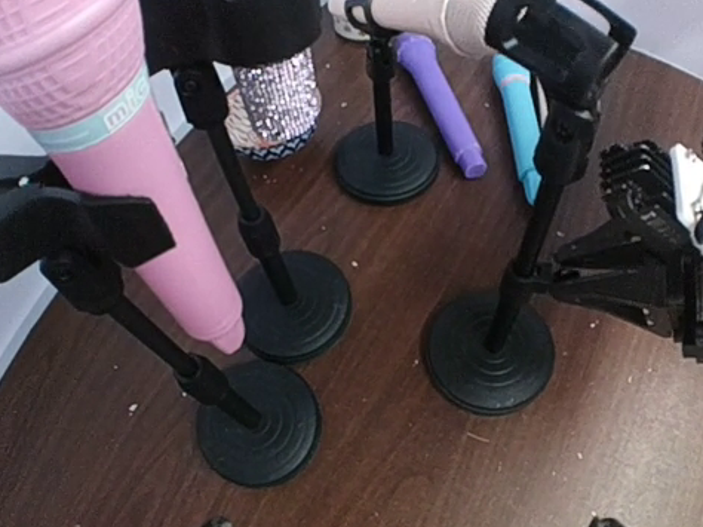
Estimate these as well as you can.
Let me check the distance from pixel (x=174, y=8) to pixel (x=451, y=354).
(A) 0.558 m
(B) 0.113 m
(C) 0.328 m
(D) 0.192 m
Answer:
C
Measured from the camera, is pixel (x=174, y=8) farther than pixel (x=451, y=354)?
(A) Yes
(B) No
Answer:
B
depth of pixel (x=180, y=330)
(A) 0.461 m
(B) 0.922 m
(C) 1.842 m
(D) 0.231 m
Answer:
A
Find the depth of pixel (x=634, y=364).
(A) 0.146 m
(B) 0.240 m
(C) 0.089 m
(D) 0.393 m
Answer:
D
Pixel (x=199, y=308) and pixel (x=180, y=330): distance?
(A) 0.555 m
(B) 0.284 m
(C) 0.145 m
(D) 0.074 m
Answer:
B
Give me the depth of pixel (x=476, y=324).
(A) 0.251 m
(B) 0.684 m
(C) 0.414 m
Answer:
C
